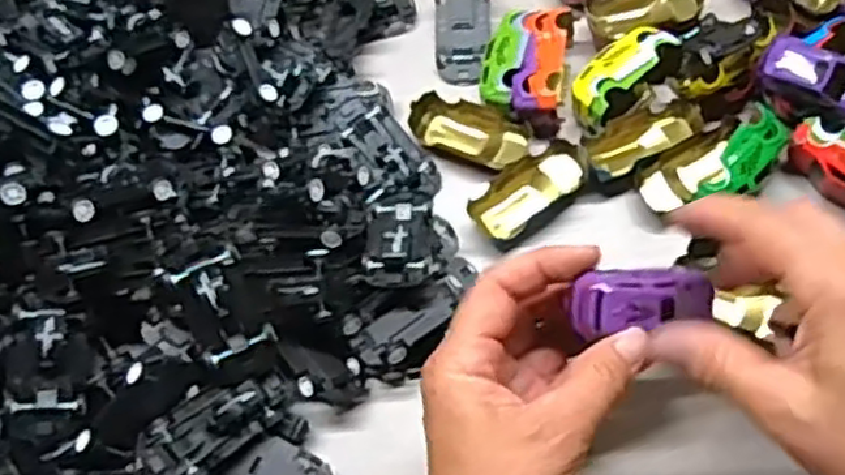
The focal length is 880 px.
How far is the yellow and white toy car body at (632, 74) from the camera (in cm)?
47.0
